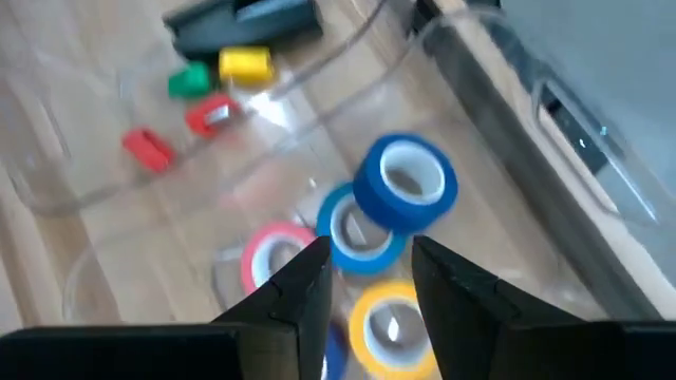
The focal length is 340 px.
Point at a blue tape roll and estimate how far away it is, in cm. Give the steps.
Position in the image: (405, 212)
Opposite edges: (365, 158), (446, 212)
Apparent size = √((446 − 365)² + (212 − 158)²) = 97 px
Physical size ≈ 5.8 cm
Distance = focal length × physical size / apparent size = 340 × 5.8 / 97 = 20.3 cm
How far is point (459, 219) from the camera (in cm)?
24.1
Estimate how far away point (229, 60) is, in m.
0.26
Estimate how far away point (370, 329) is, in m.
0.22
